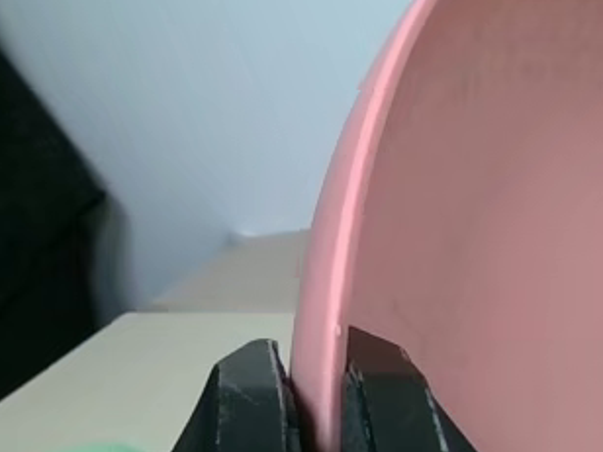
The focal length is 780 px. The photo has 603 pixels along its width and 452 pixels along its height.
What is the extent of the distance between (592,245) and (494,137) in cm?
3.6

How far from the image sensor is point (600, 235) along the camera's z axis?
0.165 m

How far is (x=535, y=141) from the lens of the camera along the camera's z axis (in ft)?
0.506

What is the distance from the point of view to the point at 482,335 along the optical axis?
135 mm

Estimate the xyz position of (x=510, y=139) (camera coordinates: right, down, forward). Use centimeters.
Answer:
(3.8, -1.5, 14.8)

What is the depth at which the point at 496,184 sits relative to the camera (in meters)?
0.145

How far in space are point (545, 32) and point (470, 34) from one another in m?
0.024

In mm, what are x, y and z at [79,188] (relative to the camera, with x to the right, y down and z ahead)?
(-311, -52, 1072)

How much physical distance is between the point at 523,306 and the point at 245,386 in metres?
0.083

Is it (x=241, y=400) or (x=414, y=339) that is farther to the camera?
(x=414, y=339)

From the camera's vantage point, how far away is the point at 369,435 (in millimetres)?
69

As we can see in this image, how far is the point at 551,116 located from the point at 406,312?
59 millimetres

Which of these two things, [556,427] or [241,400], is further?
[556,427]

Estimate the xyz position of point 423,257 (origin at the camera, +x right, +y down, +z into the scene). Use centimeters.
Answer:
(1.9, 0.5, 12.7)

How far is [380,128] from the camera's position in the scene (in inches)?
3.63

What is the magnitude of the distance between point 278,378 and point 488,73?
8.3 centimetres

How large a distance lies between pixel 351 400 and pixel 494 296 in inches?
2.82

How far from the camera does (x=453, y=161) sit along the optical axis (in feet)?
0.442

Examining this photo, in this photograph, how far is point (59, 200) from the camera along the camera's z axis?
1039mm

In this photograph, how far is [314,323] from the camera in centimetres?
8.1
